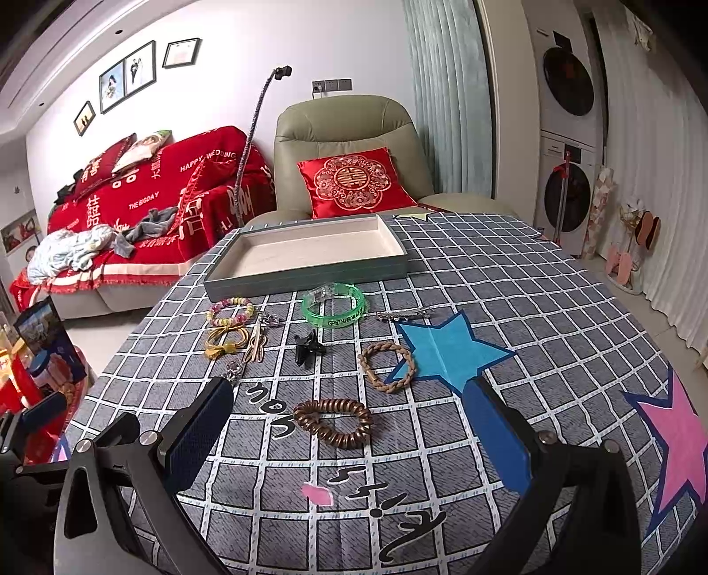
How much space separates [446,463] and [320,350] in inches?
6.23

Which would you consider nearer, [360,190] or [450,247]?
[450,247]

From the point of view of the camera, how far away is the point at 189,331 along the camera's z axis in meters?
0.317

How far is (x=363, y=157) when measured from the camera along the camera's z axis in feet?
3.536

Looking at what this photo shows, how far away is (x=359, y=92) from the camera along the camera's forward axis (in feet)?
4.616

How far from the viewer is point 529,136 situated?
34.27 inches

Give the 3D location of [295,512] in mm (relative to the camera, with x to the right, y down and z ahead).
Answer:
(-33, 137, 136)

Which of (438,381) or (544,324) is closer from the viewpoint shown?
(438,381)

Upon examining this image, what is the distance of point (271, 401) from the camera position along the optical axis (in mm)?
219

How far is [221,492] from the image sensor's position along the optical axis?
0.478ft

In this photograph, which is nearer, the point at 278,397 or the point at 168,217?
the point at 278,397

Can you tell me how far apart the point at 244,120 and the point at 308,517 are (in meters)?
2.017

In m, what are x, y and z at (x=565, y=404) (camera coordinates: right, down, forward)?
(0.193, 0.091, 0.169)

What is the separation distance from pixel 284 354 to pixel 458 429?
0.587ft

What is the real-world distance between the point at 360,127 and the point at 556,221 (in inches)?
48.49

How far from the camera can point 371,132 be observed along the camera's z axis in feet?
3.845

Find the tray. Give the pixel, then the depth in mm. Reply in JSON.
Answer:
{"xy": [306, 247], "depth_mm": 493}

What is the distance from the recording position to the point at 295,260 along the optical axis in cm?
44.5
